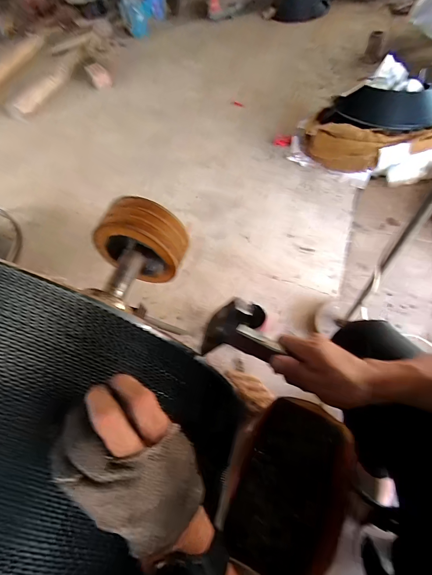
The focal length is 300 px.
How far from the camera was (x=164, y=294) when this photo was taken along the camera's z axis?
1089mm

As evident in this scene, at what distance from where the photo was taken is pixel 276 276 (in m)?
1.091

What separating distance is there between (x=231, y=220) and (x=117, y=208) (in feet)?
2.317

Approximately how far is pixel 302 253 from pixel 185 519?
1.012m

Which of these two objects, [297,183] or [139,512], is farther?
[297,183]

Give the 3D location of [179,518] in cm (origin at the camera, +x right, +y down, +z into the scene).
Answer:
(-2.8, 17.8, 23.4)

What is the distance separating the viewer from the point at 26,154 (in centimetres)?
161.9

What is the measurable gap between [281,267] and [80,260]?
83.8 centimetres

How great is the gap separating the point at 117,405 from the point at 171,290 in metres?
0.877

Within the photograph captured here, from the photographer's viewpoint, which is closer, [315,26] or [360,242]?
[360,242]

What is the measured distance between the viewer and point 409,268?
3.392 ft

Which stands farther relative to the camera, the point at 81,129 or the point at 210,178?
the point at 81,129

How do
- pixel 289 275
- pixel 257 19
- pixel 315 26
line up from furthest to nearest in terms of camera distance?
pixel 257 19, pixel 315 26, pixel 289 275

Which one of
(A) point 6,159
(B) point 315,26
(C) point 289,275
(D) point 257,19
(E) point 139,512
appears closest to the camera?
(E) point 139,512

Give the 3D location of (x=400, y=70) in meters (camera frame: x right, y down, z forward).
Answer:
(0.748, -0.881, 1.226)

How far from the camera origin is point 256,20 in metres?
2.213

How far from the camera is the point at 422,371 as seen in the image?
0.355 m

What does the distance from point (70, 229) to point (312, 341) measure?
1.230m

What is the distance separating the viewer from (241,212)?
1276mm

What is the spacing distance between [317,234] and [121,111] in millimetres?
1297

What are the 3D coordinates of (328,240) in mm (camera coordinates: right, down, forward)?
(429, -181, 1152)

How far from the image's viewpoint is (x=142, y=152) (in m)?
1.657

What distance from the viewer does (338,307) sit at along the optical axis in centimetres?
96.6
